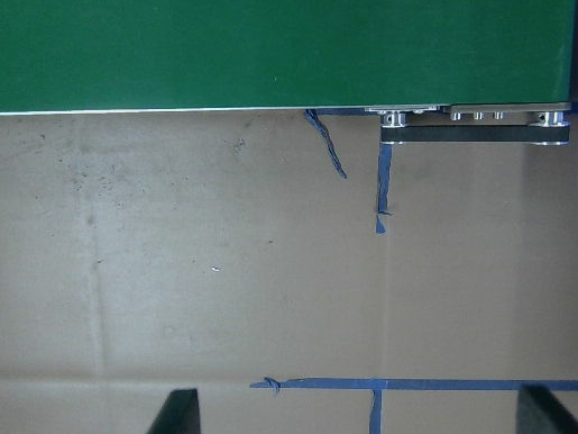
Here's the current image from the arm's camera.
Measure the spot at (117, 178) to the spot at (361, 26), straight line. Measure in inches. It's about 9.2 in.
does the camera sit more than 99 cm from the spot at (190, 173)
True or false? false
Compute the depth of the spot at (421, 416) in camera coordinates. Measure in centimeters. That's 46.4 cm.
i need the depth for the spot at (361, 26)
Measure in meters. Roughly 0.330 m from the viewpoint.
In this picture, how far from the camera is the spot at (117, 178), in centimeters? About 43.7 cm.
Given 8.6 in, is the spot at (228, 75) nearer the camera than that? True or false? false
